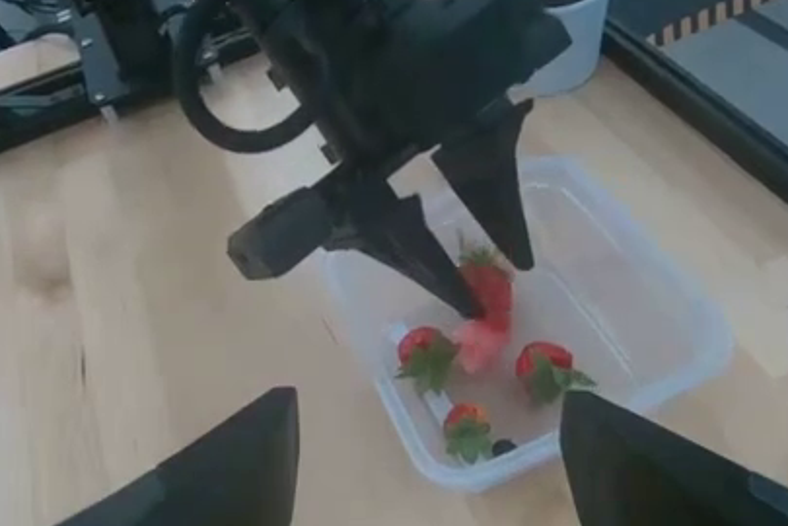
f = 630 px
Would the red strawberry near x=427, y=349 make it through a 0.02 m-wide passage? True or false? False.
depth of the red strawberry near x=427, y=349 36.4 cm.
